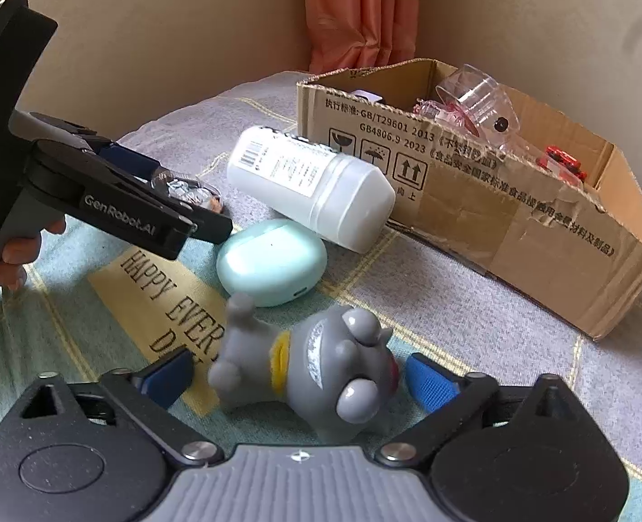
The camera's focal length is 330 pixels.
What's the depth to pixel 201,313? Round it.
17 cm
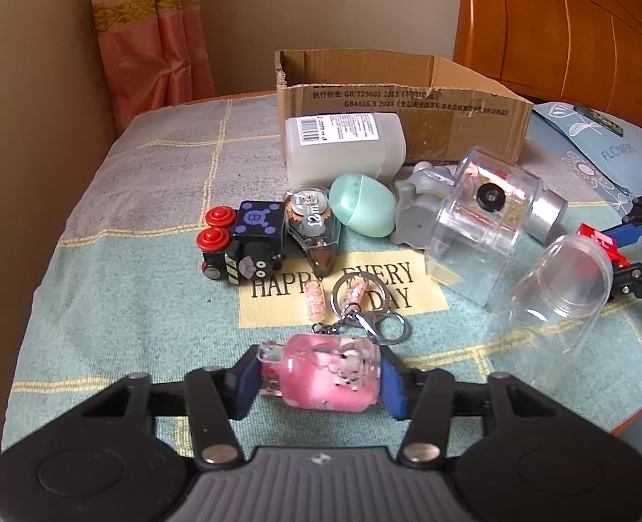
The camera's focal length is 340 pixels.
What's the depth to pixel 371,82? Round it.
47 cm
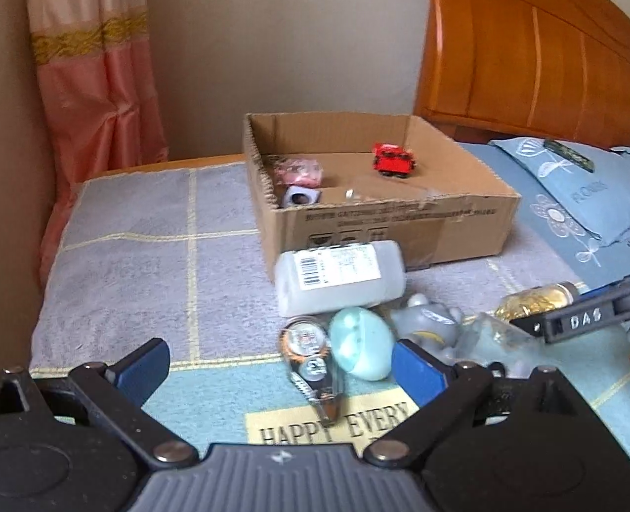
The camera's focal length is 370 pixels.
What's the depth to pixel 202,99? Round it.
90 cm
